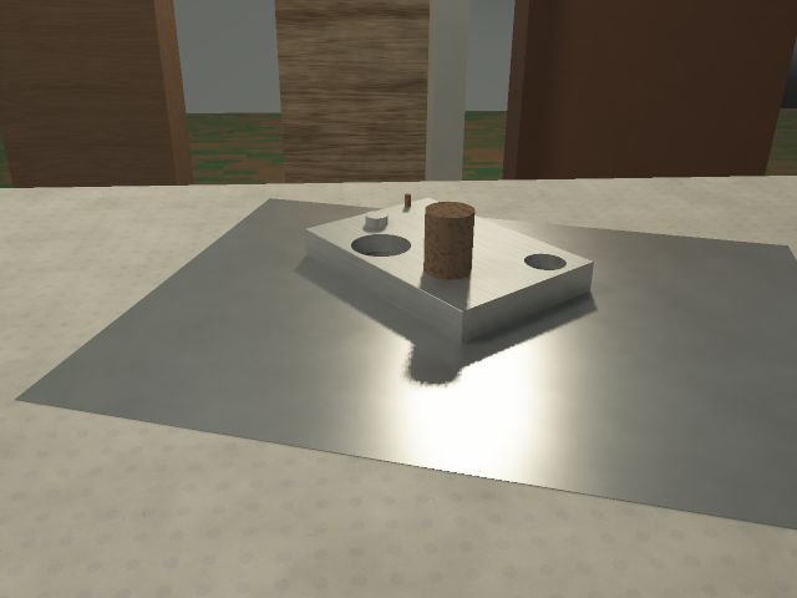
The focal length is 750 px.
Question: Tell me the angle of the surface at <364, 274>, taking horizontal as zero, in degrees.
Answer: About 90 deg.

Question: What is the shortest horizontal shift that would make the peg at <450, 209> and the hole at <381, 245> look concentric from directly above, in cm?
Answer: About 7.6 centimeters.

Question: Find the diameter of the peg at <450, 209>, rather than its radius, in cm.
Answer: About 3.9 centimeters.

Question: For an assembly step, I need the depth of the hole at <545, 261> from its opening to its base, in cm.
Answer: About 1.2 centimeters.

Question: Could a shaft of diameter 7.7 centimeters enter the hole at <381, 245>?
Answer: No.

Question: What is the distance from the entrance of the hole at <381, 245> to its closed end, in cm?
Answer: About 1.7 centimeters.

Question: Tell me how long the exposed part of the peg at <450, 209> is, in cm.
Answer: About 5.2 centimeters.

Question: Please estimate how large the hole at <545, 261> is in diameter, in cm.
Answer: About 3.5 centimeters.

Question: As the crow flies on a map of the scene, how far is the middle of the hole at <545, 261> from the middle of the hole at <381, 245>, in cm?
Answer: About 14.2 centimeters.

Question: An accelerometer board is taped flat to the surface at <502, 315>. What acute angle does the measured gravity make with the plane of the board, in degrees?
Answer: About 0 deg.

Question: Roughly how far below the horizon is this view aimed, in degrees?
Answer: About 26 deg.

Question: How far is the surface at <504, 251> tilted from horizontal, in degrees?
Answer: About 0 deg.

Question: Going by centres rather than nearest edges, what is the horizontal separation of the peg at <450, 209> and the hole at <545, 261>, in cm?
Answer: About 8.5 centimeters.

